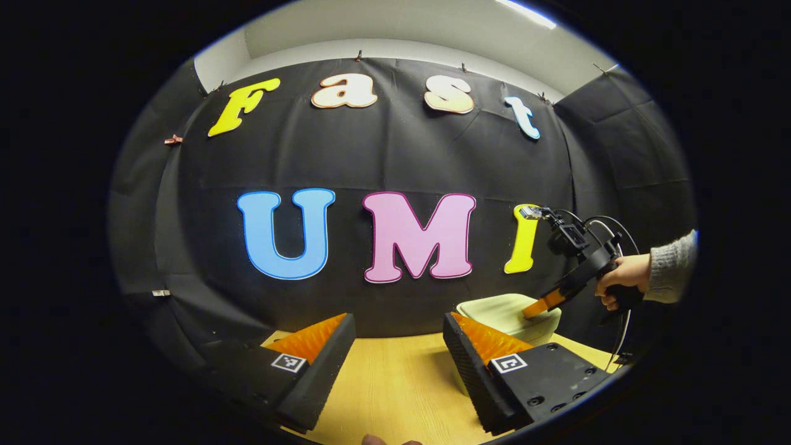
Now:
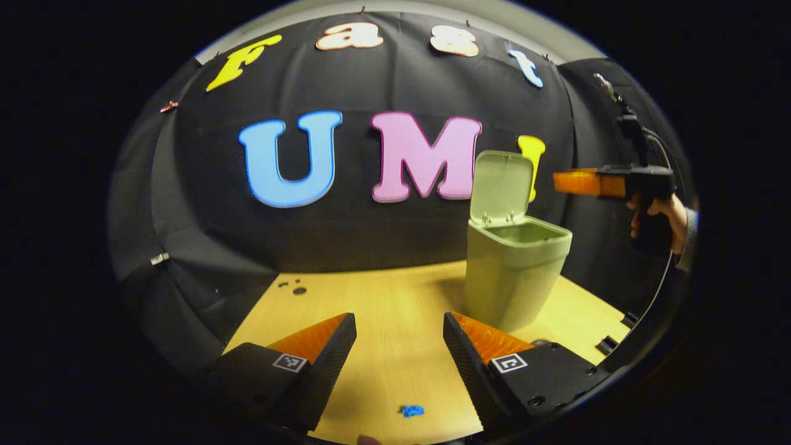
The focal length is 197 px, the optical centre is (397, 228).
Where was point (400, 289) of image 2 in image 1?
[392, 357]
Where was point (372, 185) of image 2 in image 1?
[364, 268]
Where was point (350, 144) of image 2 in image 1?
[343, 223]
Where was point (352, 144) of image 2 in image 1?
[345, 223]
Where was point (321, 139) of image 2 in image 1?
[314, 218]
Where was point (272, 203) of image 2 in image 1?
[269, 273]
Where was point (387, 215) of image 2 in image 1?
[380, 294]
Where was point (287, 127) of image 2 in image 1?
[282, 201]
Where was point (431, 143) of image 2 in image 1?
[423, 225]
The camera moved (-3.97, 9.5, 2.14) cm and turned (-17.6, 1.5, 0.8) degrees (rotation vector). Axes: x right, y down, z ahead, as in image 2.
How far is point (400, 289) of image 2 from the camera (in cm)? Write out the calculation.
Match in image 1: (392, 357)
Lens distortion: too large to triangulate
Estimated depth ≈ 62.5 cm
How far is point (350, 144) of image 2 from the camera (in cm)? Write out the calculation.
Match in image 1: (343, 223)
Lens distortion: too large to triangulate
Estimated depth ≈ 51.0 cm
